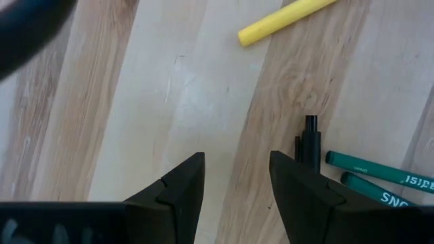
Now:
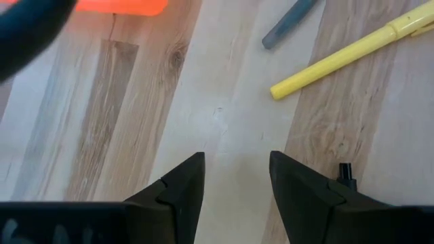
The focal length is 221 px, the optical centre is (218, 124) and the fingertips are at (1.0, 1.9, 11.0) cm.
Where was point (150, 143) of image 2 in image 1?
[103, 96]
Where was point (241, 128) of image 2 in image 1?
[205, 79]
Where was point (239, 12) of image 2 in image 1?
out of view
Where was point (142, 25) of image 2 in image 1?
out of view
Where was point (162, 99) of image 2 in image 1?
[115, 44]
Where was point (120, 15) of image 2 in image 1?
out of view
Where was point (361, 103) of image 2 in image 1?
[332, 52]
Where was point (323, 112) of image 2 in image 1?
[293, 62]
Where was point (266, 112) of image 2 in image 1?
[232, 61]
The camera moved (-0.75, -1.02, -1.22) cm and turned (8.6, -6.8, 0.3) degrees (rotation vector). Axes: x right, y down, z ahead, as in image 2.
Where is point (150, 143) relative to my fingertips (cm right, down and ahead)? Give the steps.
In image 1: (103, 96)
Lens distortion: small
Without the rotation = (103, 96) rotated by (-8.6, 6.8, -0.3) degrees = (135, 130)
Disparity in x = 135 − 150 = -15 px
Pixels from centre = 135 − 218 = -83 px
Depth = (focal length × move right − pixels from centre × move ahead) / disparity = (221 × (-0.75) − (-83) × (-1.22)) / (-15) = (-165.75 − 101.26) / (-15) = -267.01 / (-15) = 17.8 cm
Right of the camera = (x − centre x) × depth / focal length = (150 − 218) × 17.8 / 221 = -5.5 cm
Down from the camera = (y − centre y) × depth / focal length = (143 − 124) × 17.8 / 221 = 1.5 cm
From the fingertips = (right, down, depth) − fingertips = (-5.5, 1.5, 17.8) − (1.0, 1.9, 11.0) = (-6.5, -0.4, 6.8) cm
Would the fingertips close on that exact spot? no
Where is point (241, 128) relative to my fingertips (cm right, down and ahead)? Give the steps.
In image 1: (205, 79)
Lens distortion: small
Without the rotation = (205, 79) rotated by (-8.6, 6.8, -0.3) degrees = (231, 113)
Disparity in y = 113 − 128 = -15 px
Pixels from centre = 113 − 124 = -11 px
Depth = (focal length × move down − pixels from centre × move ahead) / disparity = (221 × (-1.02) − (-11) × (-1.22)) / (-15) = (-225.42 − 13.42) / (-15) = -238.84 / (-15) = 15.9 cm
Right of the camera = (x − centre x) × depth / focal length = (241 − 218) × 15.9 / 221 = 1.7 cm
Down from the camera = (y − centre y) × depth / focal length = (128 − 124) × 15.9 / 221 = 0.3 cm
From the fingertips = (right, down, depth) − fingertips = (1.7, 0.3, 15.9) − (1.0, 1.9, 11.0) = (0.7, -1.6, 4.9) cm
Would the fingertips close on that exact spot? no
